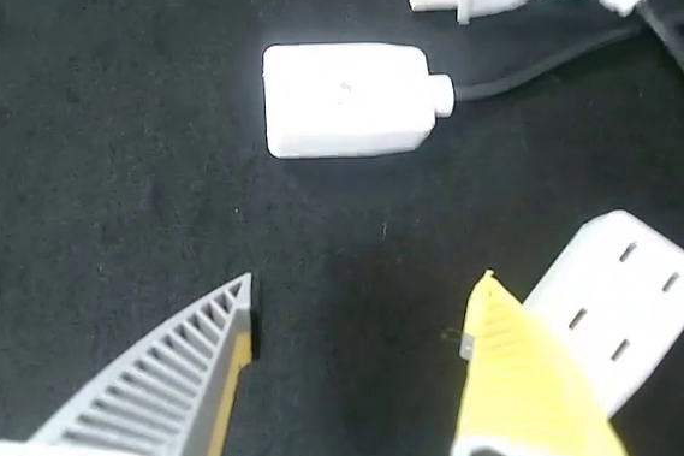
Tell me the distance from the viewpoint to the plain white socket block.

The camera's distance to the plain white socket block comes out to 0.157 m.

Work out how long the plain white socket block is.

Measured along its longest side, the plain white socket block is about 0.057 m.

Planning a pinch grasp on the plain white socket block: how wide is it?

Width-wise, the plain white socket block comes in at 0.034 m.

Estimate the real-world distance between the slotted socket seen at [625, 288] and the plain white socket block seen at [346, 100].

The Euclidean distance from the slotted socket to the plain white socket block measures 0.086 m.

